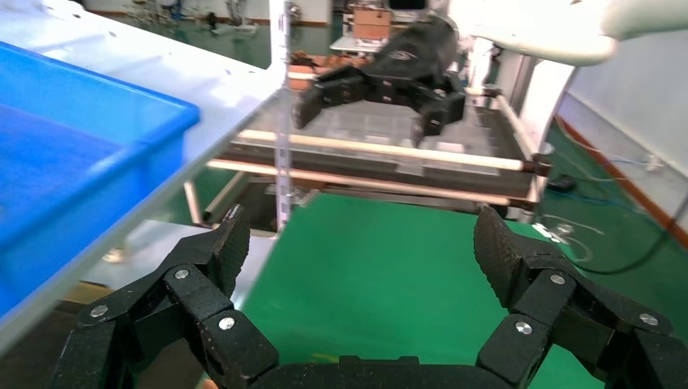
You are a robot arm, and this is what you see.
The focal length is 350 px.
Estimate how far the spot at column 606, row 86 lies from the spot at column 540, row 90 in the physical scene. About 188 cm.
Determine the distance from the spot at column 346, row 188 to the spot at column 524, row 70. About 140 cm.
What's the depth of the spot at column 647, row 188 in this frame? About 235 cm.
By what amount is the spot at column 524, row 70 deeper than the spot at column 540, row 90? About 26 cm.
